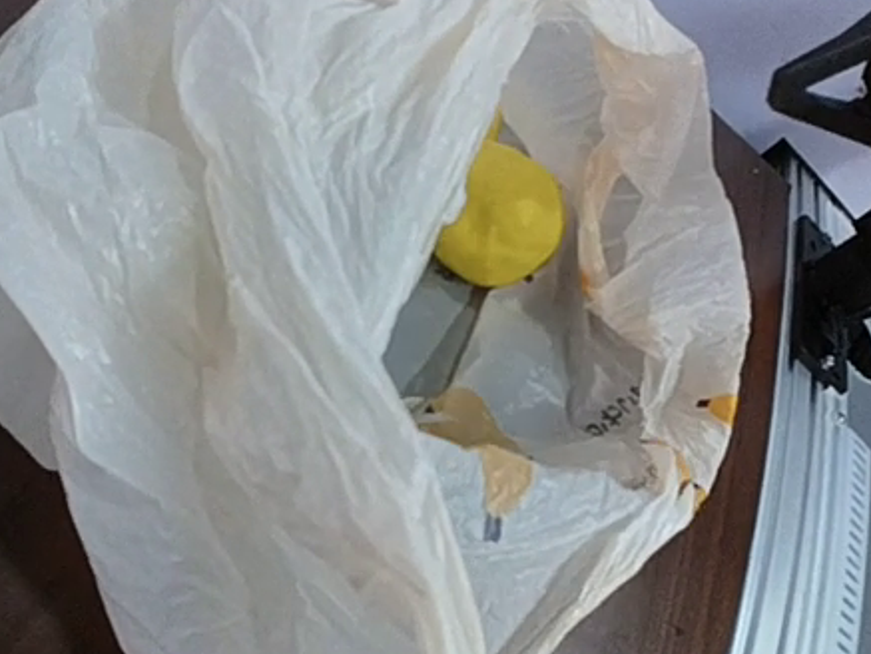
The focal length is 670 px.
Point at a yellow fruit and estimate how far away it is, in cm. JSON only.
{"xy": [505, 234], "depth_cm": 30.4}
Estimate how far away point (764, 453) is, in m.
0.413
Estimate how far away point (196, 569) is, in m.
0.133
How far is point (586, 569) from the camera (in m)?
0.161
